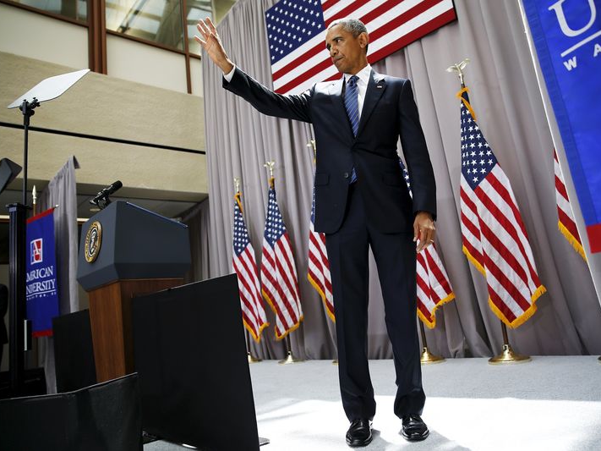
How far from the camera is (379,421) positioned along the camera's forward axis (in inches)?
59.0

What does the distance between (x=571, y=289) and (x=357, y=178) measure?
1.89 meters

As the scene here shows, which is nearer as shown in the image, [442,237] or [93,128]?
[442,237]

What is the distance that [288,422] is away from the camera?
1.66 m

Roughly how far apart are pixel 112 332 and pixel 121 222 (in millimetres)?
346

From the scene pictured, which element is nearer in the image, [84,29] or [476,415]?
[476,415]

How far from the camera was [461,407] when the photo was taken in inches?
61.9

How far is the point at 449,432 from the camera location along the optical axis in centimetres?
128

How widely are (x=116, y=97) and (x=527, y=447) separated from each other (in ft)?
17.5

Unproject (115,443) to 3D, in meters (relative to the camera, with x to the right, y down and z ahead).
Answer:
(-0.37, 0.43, 0.85)

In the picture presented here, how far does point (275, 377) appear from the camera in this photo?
2984mm

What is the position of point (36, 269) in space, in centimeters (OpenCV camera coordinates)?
(-246, 41, 400)

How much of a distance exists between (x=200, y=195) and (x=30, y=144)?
1.97 metres

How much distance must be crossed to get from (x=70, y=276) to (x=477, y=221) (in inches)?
131

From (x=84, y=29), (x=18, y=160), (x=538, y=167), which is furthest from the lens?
(x=84, y=29)

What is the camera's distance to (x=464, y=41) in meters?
3.01

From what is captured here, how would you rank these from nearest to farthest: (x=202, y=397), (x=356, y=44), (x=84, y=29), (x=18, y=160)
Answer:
(x=202, y=397), (x=356, y=44), (x=18, y=160), (x=84, y=29)

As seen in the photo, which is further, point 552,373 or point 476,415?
point 552,373

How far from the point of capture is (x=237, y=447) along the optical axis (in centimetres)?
103

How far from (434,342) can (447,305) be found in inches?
11.3

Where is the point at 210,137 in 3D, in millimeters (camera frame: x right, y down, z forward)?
(-1147, -1115, 5451)

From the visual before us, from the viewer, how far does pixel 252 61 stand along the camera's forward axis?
4.88 metres

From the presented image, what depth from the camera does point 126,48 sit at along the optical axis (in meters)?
5.68
